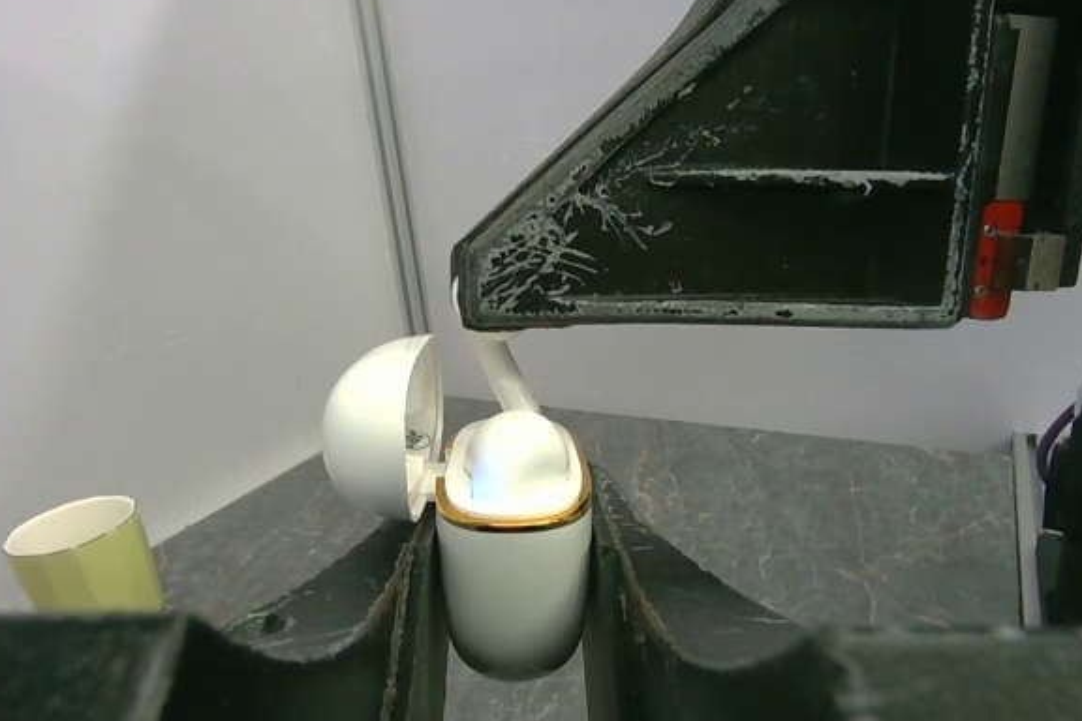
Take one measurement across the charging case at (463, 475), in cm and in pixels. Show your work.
Real size: about 5.4 cm
Opposite edges: (372, 352), (580, 633)
Size in the image = sqrt((580 - 372)^2 + (633 - 352)^2) = 350 px
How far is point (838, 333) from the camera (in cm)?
76.5
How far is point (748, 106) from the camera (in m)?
0.120
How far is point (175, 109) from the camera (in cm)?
72.2
